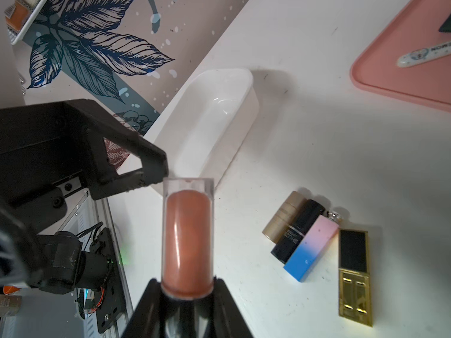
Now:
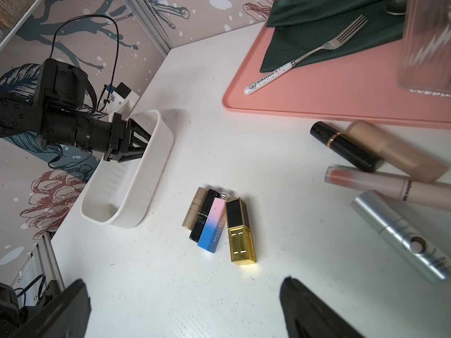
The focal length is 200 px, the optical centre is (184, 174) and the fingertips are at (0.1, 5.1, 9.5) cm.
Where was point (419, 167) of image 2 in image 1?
out of view
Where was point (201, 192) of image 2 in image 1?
[297, 198]
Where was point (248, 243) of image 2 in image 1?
[369, 299]
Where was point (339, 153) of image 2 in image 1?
out of view
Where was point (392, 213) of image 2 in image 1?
out of view
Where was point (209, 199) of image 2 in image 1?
[308, 214]
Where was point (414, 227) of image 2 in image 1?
out of view
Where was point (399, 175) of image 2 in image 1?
out of view
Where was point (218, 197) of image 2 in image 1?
[324, 216]
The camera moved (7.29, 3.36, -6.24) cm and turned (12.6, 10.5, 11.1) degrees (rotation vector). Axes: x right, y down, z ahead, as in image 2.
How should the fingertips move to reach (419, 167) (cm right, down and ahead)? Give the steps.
Same point in image 1: out of view, so can't triangulate
Depth ≈ 18.2 cm
Right of the camera = (x − centre x) × depth ÷ focal length = (419 − 184) × 18.2 ÷ 200 = 21.4 cm
Down from the camera = (y − centre y) × depth ÷ focal length = (167 − 174) × 18.2 ÷ 200 = -0.6 cm
Offset = (right, down, depth) − fingertips = (21.4, -0.6, 18.2) − (0.1, 5.1, 9.5) = (21.3, -5.7, 8.7) cm
Between the fingers? no
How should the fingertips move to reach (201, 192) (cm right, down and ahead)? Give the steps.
Same point in image 1: (297, 198)
Lens distortion: small
With the camera's turn undone = (297, 198) rotated by (-12.6, -10.5, -11.1) degrees = (262, 222)
Parallax in x = 262 − 201 = 61 px
Pixels from centre = 262 − 184 = 78 px
Depth = (focal length × move right − pixels from centre × move ahead) ÷ parallax = (200 × 7.29 − 78 × (-6.24)) ÷ 61 = (1458 − (-486.72)) ÷ 61 = 1944.72 ÷ 61 = 31.9 cm
Right of the camera ≈ 2.8 cm
Down from the camera ≈ 2.6 cm
Offset = (right, down, depth) − fingertips = (2.8, 2.6, 31.9) − (0.1, 5.1, 9.5) = (2.7, -2.5, 22.4) cm
Between the fingers? no
